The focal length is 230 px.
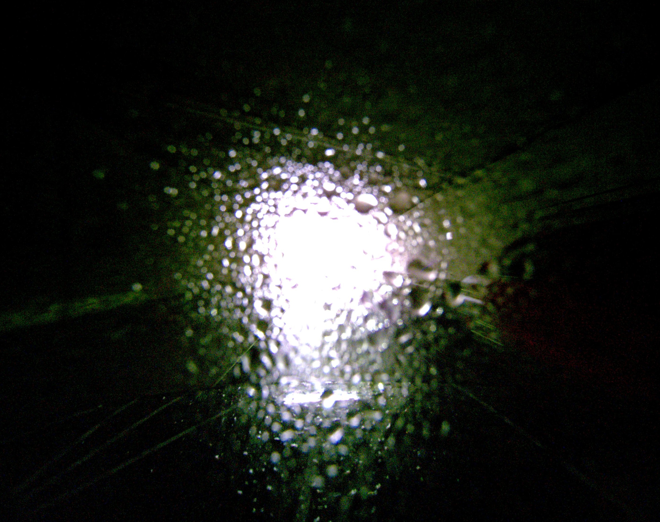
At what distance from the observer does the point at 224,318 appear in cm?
646

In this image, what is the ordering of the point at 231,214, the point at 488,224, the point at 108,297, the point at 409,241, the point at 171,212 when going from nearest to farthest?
the point at 108,297 → the point at 171,212 → the point at 488,224 → the point at 231,214 → the point at 409,241

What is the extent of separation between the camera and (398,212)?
2536 cm

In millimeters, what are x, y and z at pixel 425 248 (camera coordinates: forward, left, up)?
(18632, -7531, 1211)

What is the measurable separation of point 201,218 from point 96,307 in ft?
20.2

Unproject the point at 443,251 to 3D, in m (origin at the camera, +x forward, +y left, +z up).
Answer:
(15.53, -7.52, 0.82)

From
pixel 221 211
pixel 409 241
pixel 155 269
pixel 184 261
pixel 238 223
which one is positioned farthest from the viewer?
pixel 409 241

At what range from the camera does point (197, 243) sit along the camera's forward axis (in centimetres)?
1122

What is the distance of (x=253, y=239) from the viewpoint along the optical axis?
19207 mm

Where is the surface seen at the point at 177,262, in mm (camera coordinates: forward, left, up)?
(9817, 6497, 54)

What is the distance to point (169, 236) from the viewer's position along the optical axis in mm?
9322

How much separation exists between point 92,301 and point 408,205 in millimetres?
21568

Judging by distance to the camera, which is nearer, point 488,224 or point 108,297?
point 108,297

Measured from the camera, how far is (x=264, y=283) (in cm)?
1645

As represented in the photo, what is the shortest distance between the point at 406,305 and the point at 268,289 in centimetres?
791

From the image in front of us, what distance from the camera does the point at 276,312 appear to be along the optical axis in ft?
23.9

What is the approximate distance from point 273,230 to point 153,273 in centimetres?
1772

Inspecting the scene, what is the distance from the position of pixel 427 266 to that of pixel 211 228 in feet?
50.2

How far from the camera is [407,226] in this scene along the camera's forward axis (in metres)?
23.0

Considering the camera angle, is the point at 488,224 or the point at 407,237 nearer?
the point at 488,224

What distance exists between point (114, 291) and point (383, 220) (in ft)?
91.6

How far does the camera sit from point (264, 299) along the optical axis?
958cm

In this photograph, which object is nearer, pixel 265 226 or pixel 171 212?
pixel 171 212
